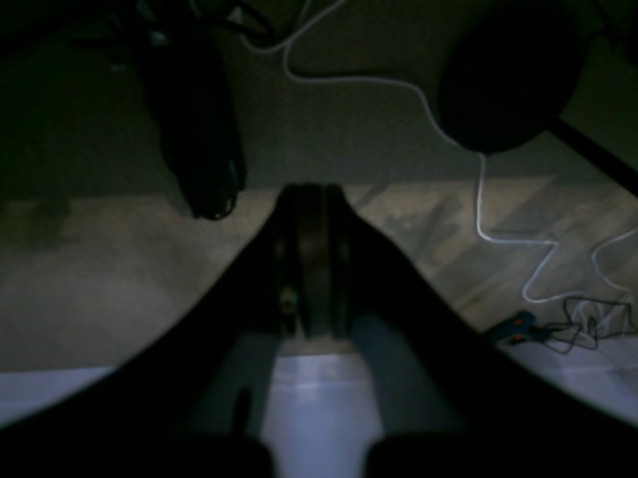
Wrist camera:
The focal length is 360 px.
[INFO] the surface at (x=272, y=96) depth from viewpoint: 0.555 metres
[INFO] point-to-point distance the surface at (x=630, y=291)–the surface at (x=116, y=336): 1.367 metres
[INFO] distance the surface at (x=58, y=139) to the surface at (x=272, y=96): 0.343 metres
